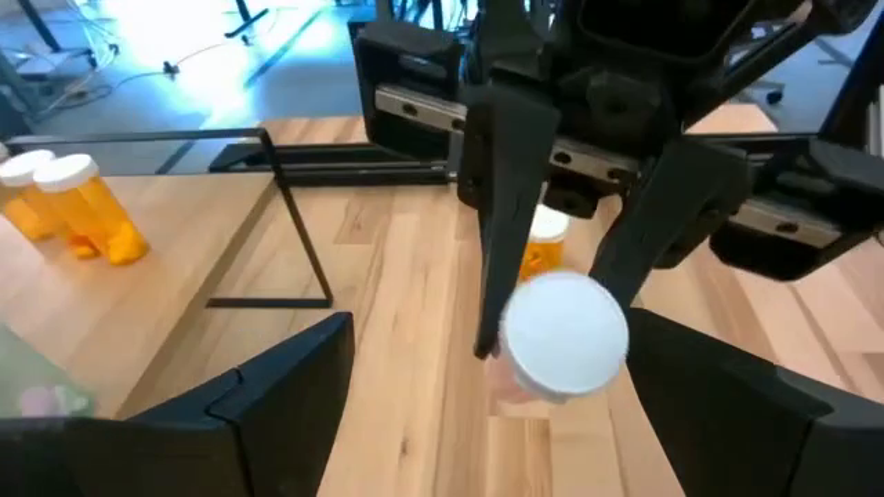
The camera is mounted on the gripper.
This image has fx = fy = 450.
For alignment with the bottle @ (69, 180), the direction of travel is left.
For alignment with the white round cap @ (17, 170), the direction of travel is left.
Per the wrist feed, pointing the jaws at the bottle @ (69, 180) needs a move up.
